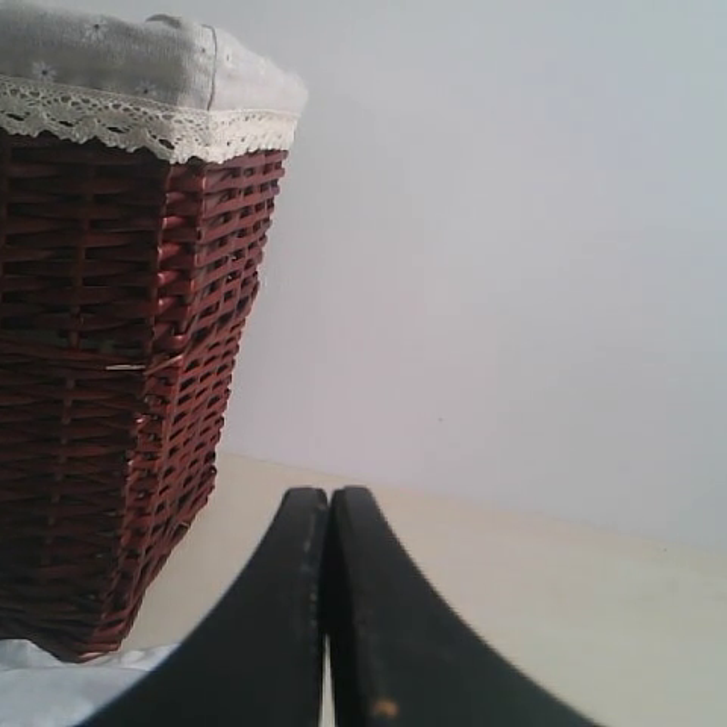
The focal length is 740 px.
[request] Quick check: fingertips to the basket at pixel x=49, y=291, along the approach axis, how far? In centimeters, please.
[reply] 26.1 cm
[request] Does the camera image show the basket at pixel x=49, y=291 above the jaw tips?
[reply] yes
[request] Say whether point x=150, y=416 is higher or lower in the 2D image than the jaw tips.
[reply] higher
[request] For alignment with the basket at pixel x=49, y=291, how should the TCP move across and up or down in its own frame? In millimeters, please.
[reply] left: 135 mm, down: 40 mm
